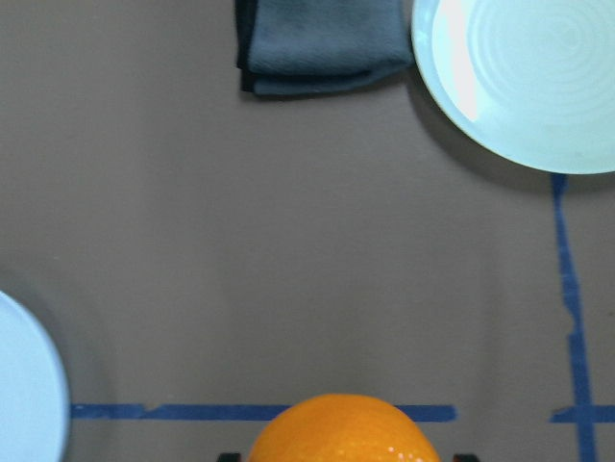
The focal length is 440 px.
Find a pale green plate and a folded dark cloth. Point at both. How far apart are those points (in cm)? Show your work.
Pale green plate: pixel (538, 83), depth ~ 28.1 cm
Folded dark cloth: pixel (322, 44), depth ~ 28.4 cm
Gap across the image ~ 13.9 cm
Depth gap = 28.4 - 28.1 = 0.3 cm
Straight-line distance = sqrt(gap across the image**2 + depth gap**2) = sqrt(13.9**2 + 0.3**2) = 13.9 cm
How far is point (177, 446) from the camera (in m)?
0.281
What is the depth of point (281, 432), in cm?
16.5
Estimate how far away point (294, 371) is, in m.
0.280
